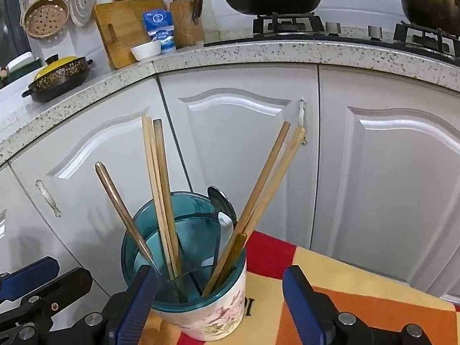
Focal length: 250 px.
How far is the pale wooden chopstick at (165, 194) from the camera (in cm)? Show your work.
Actual size ≈ 17.1 cm
Opposite edges: (155, 119), (177, 275)
Apparent size = √((177 - 155)² + (275 - 119)²) = 158 px
Distance from the camera = focal length · actual size / apparent size = 250 · 17.1 / 158 = 27.1 cm
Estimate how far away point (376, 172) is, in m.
0.457
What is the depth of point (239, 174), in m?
0.715
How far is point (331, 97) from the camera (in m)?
0.418
